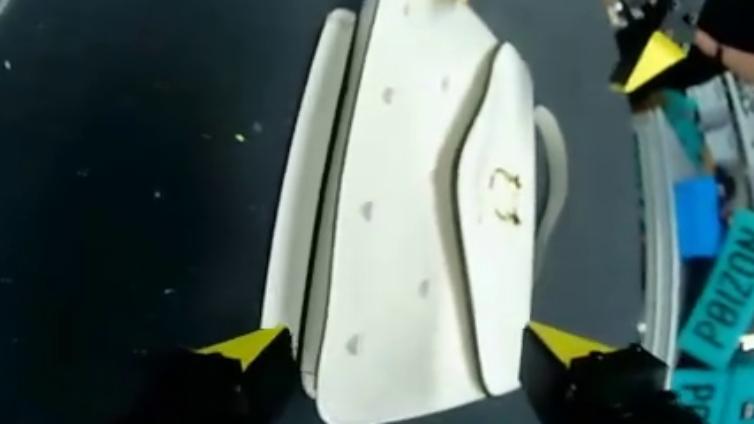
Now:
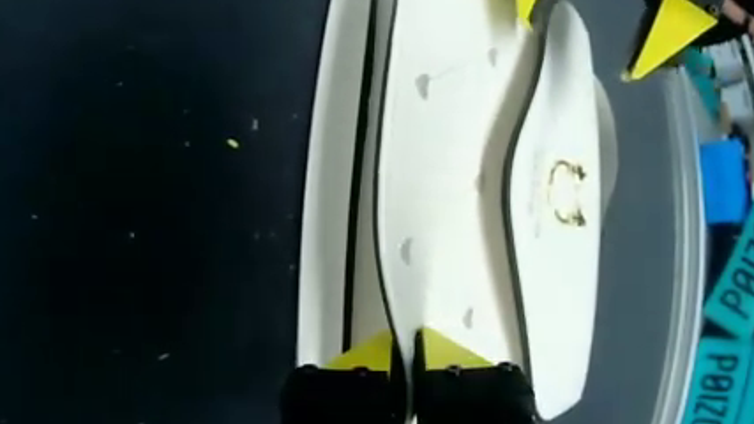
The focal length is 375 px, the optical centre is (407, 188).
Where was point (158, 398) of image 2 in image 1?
[153, 331]
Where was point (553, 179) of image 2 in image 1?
[493, 183]
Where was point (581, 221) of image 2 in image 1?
[517, 221]
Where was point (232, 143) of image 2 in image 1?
[239, 138]
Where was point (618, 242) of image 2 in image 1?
[574, 262]
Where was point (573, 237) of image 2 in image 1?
[510, 232]
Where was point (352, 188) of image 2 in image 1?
[325, 181]
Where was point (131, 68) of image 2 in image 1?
[165, 73]
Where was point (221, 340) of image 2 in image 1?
[212, 287]
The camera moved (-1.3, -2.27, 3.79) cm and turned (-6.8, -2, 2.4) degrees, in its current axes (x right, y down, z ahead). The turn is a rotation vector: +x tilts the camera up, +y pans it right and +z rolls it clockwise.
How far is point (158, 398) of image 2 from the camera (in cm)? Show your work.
Same point in image 1: (153, 331)
Lens distortion: too large to triangulate
Estimated depth ≈ 9.0 cm
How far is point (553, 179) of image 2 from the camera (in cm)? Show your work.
Same point in image 1: (493, 183)
Lens distortion: too large to triangulate
Estimated depth ≈ 14.3 cm
